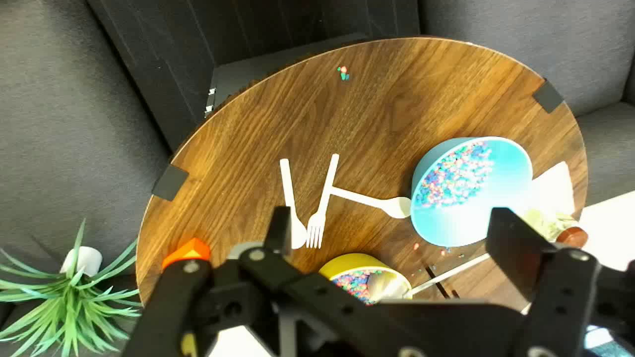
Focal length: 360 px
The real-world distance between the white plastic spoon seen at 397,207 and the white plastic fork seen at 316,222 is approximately 12.4 cm.
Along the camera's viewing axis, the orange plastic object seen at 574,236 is 59.1 cm out.
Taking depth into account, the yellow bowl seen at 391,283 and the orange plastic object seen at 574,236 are 31.2 cm apart.
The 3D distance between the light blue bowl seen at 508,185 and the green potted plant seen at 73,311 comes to 118.6 cm.
